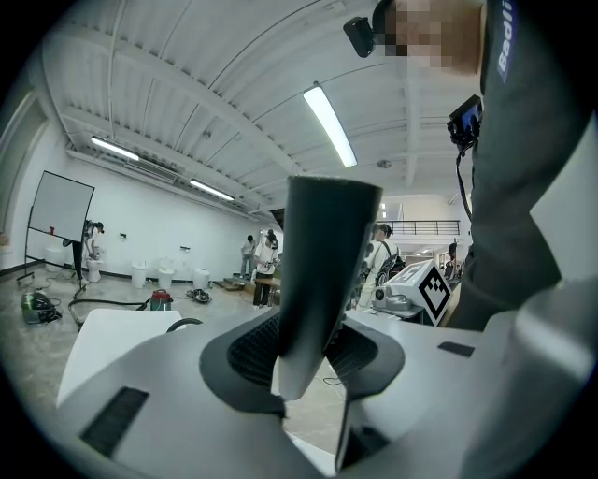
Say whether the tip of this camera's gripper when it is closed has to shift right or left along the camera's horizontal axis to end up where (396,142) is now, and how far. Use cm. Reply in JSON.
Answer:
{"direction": "right", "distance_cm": 140.4}

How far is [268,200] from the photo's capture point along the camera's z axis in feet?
14.15

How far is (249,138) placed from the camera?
66.89 inches

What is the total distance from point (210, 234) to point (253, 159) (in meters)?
3.13

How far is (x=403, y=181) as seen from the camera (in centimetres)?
231.7

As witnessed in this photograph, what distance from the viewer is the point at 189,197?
366.0 cm

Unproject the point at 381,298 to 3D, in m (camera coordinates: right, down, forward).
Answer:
(0.126, 0.093, 0.190)

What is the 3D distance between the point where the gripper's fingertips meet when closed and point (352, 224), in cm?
8.2

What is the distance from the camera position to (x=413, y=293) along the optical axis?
140 mm

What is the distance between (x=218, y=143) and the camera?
202.0 centimetres

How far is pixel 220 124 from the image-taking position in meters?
1.62

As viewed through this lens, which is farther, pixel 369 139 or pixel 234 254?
pixel 234 254

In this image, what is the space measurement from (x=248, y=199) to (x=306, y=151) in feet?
9.20

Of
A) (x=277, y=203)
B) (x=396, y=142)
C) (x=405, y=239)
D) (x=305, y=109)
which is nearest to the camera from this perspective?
(x=305, y=109)

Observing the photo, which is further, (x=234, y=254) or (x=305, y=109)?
(x=234, y=254)

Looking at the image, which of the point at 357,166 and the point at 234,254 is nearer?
the point at 357,166

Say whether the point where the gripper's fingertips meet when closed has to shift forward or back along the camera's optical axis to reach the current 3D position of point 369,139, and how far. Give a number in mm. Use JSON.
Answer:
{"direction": "forward", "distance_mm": 1565}

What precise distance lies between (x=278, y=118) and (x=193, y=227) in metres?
4.02

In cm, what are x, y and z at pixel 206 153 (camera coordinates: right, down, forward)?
(-186.1, -168.8, 226.6)

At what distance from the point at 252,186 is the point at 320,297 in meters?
4.03

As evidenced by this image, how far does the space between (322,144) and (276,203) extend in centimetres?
245.7

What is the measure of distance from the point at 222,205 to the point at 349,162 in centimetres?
415.8

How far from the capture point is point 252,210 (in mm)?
4704

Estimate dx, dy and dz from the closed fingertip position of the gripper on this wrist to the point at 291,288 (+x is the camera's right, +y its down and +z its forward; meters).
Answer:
(-0.012, -0.030, -0.046)

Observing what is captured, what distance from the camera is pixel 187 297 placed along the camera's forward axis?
2574 mm

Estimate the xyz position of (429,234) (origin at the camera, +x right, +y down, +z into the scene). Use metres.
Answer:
(7.228, -0.234, 6.247)

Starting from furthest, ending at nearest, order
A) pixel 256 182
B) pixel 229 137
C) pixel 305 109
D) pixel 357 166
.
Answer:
pixel 256 182 > pixel 357 166 > pixel 229 137 > pixel 305 109
